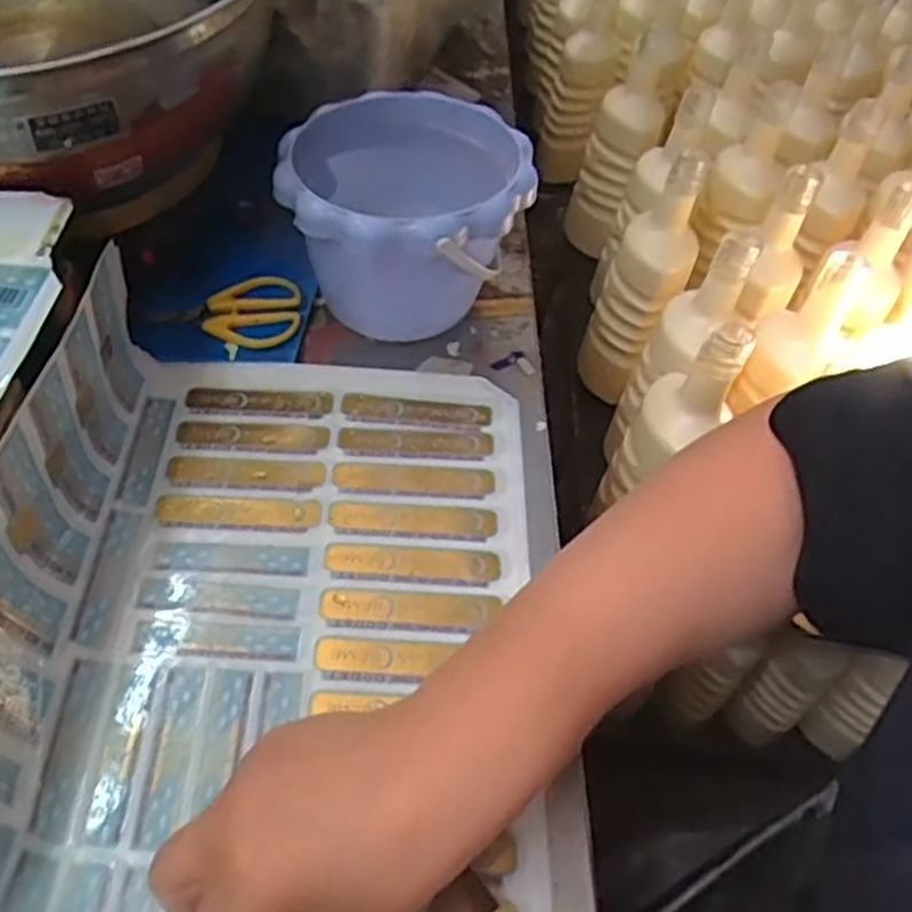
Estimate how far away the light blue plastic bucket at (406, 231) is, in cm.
56.5
